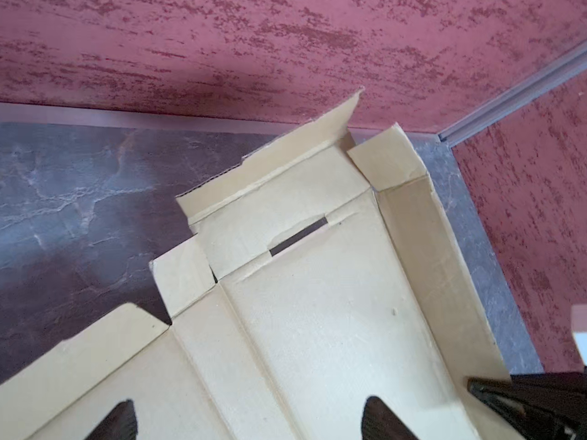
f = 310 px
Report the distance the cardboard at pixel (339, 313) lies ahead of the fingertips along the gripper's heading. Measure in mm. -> around 154 millimetres
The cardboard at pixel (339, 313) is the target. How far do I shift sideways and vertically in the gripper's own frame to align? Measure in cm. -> 8.2 centimetres right, 8.9 centimetres down
